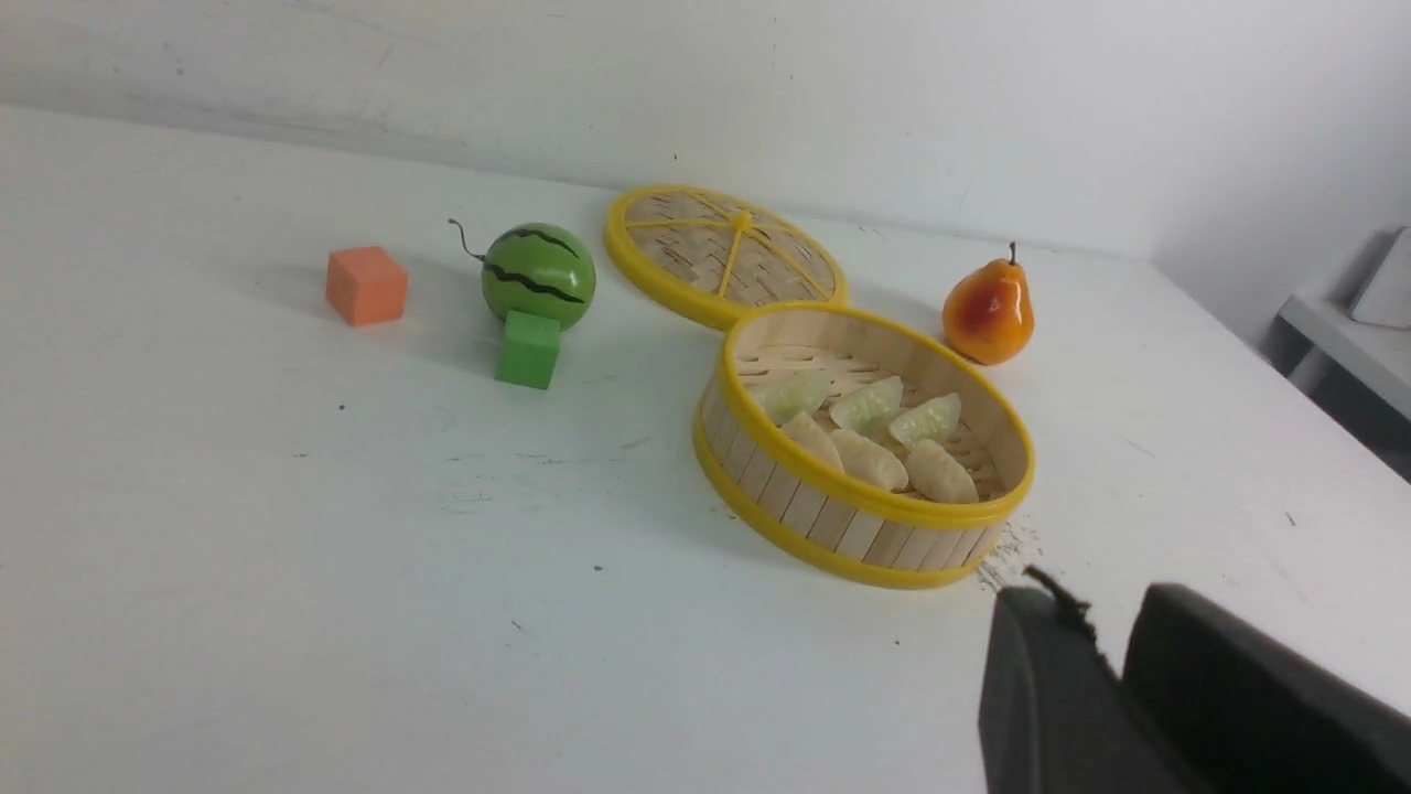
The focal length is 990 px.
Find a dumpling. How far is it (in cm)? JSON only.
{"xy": [869, 461], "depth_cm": 62.1}
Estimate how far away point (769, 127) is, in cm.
95.7
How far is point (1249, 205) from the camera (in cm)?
125.8
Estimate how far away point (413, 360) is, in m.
0.644
